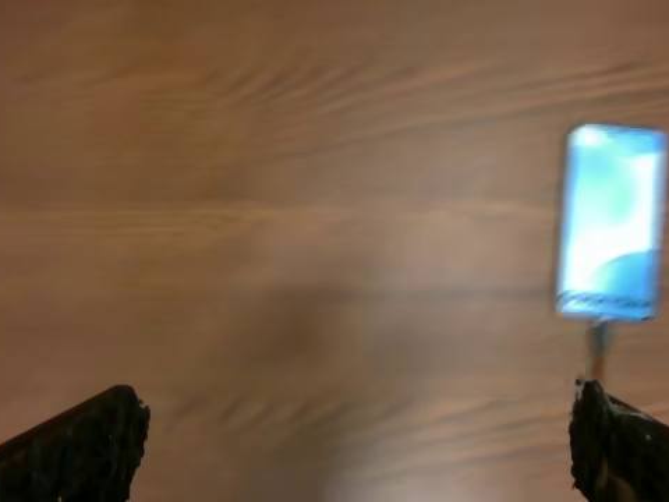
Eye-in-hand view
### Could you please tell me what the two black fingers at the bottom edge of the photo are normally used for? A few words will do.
Gripping and picking up objects.

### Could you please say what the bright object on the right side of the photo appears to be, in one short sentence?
It looks like a smartphone with a lit, light blue screen.

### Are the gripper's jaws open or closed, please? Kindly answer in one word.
Open

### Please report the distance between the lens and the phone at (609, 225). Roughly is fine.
375 millimeters

